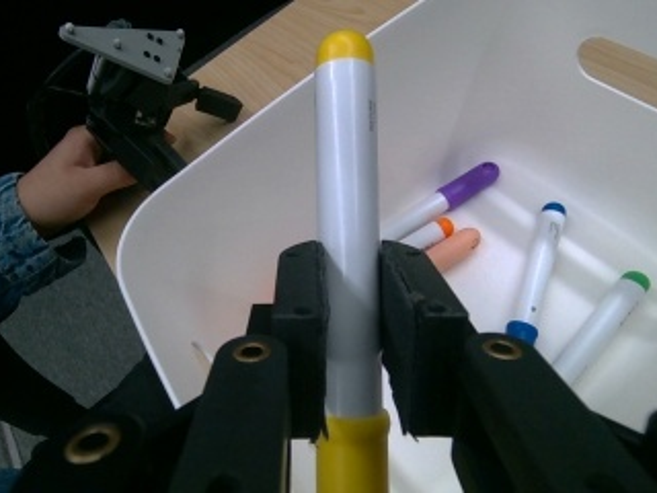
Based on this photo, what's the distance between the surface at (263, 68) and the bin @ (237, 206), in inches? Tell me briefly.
As the crow flies, the surface at (263, 68) to the bin @ (237, 206) is 11.2 inches.
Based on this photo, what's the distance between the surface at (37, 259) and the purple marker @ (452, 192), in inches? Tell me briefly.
As the crow flies, the surface at (37, 259) to the purple marker @ (452, 192) is 12.5 inches.
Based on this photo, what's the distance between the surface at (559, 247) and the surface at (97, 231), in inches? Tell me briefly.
As the crow flies, the surface at (559, 247) to the surface at (97, 231) is 14.5 inches.
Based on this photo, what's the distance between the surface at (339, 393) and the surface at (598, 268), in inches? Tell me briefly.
As the crow flies, the surface at (339, 393) to the surface at (598, 268) is 9.7 inches.
